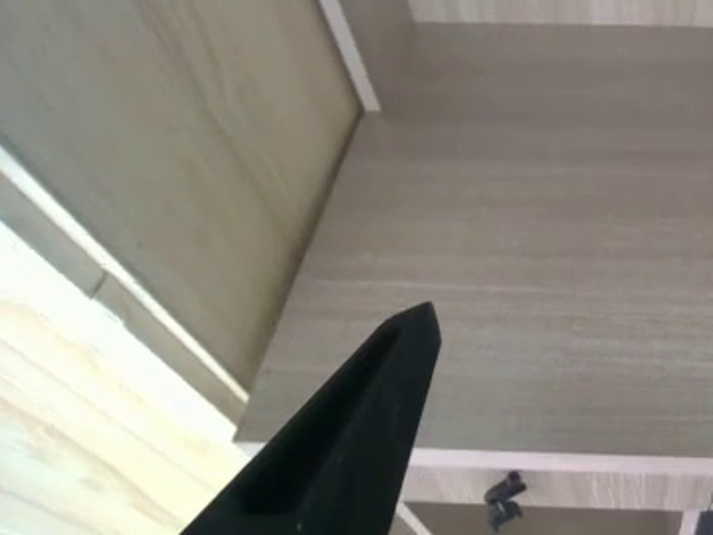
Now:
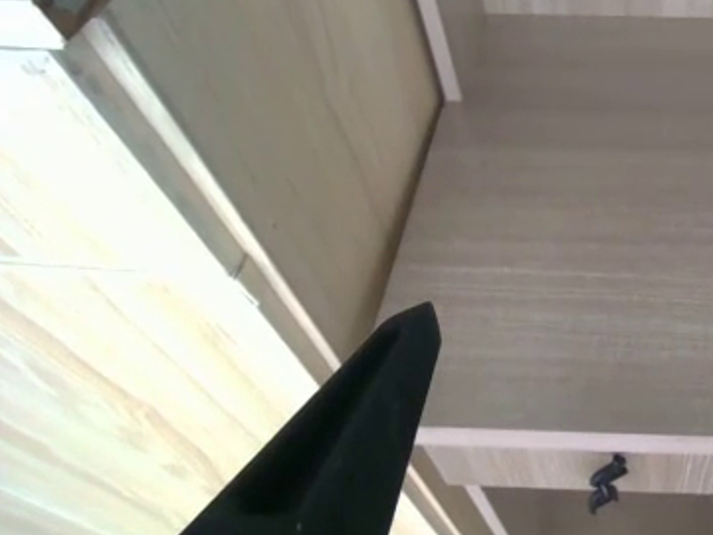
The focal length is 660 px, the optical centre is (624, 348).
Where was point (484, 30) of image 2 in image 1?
[412, 39]
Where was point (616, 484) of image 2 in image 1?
[518, 500]
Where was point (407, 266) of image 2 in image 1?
[309, 281]
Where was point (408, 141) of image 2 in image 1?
[320, 153]
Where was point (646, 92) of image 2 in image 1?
[569, 102]
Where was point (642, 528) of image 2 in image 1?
out of view
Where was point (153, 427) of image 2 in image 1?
[57, 442]
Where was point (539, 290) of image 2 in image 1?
[440, 304]
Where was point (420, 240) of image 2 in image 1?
[325, 254]
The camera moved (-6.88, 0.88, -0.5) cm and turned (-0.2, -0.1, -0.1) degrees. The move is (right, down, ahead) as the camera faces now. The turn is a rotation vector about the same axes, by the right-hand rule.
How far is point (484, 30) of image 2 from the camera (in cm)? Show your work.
Match in image 1: (412, 39)
Lens distortion: small
Corrected for the turn = (412, 39) rotated by (0.2, 0.1, 0.1) degrees = (413, 36)
Disparity in x = 413 - 484 = -71 px
Pixels from centre = 413 - 624 = -211 px
Depth = (focal length * move right - pixels from centre * move ahead) / disparity = (660 * (-6.88) - (-211) * (-0.5)) / (-71) = (-4540.8 - 105.5) / (-71) = -4646.3 / (-71) = 65.4 cm
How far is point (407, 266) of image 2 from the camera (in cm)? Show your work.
Match in image 1: (309, 281)
Lens distortion: small
Corrected for the turn = (309, 281) rotated by (0.2, 0.1, 0.1) degrees = (310, 278)
Disparity in x = 310 - 407 = -97 px
Pixels from centre = 310 - 624 = -314 px
Depth = (focal length * move right - pixels from centre * move ahead) / disparity = (660 * (-6.88) - (-314) * (-0.5)) / (-97) = (-4540.8 - 157) / (-97) = -4697.8 / (-97) = 48.4 cm
